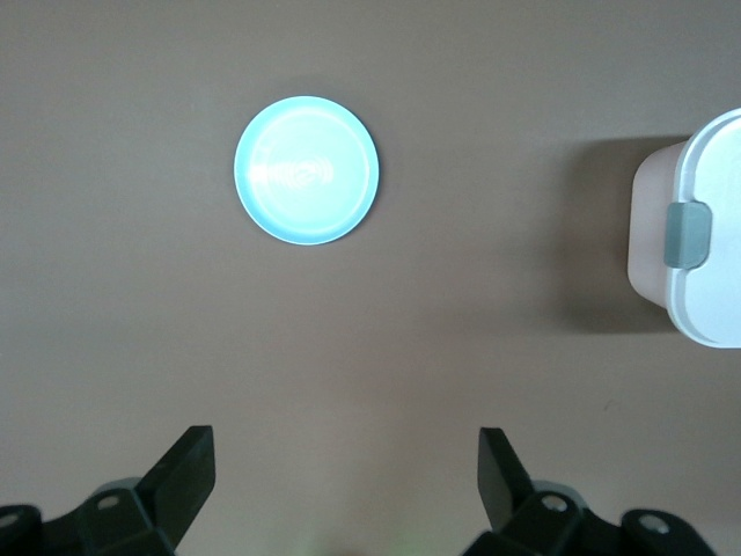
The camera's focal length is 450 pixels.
| fingertips → the box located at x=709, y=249 (mm) | 448 |
